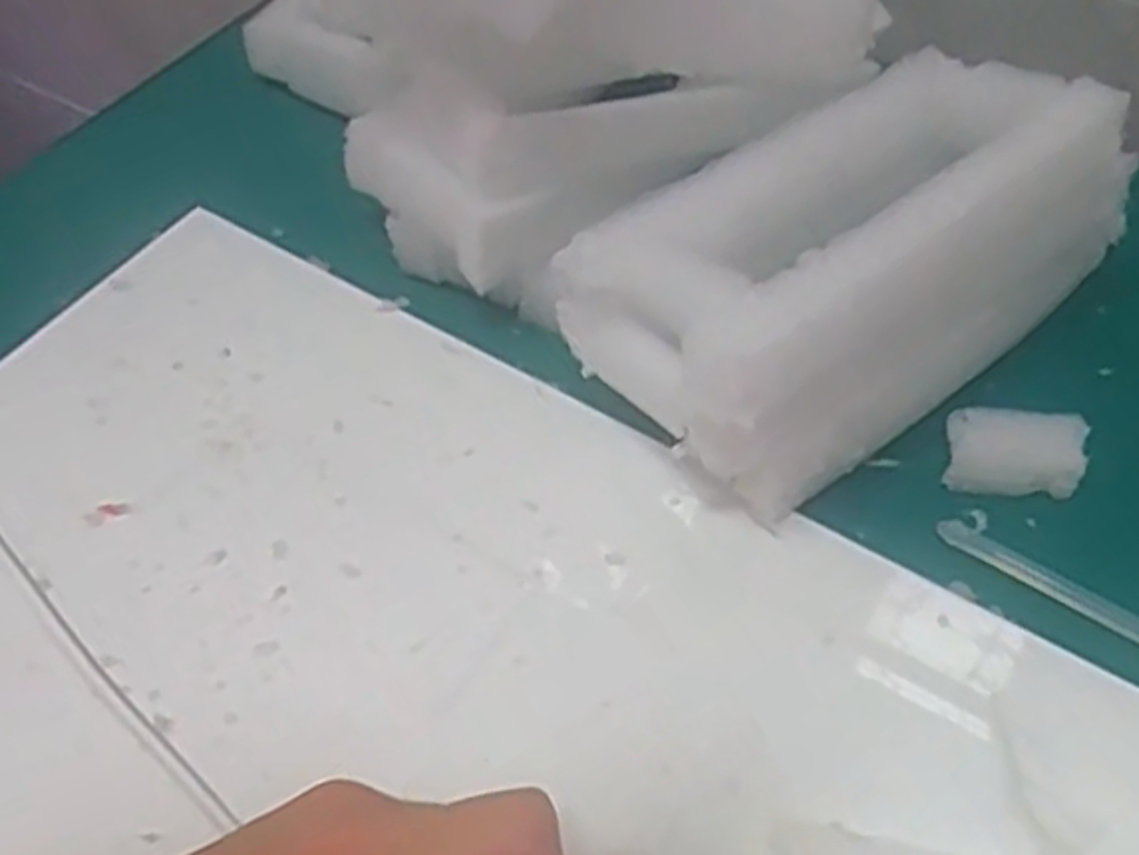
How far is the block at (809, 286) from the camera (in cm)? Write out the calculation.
Opposite edges: (659, 425), (1126, 93)
Real size ≈ 20.9 cm
Size in pixels = √((1126 - 659)² + (425 - 93)²) = 573 px
Focal length ≈ 1160 px
Depth = focal length × real size / size in pixels = 1160 × 20.9 / 573 = 42.3 cm
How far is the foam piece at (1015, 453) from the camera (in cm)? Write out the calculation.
Opposite edges: (949, 448), (1088, 458)
Real size ≈ 5.1 cm
Size in pixels = √((1088 - 949)² + (458 - 448)²) = 139 px
Depth = focal length × real size / size in pixels = 1160 × 5.1 / 139 = 42.6 cm
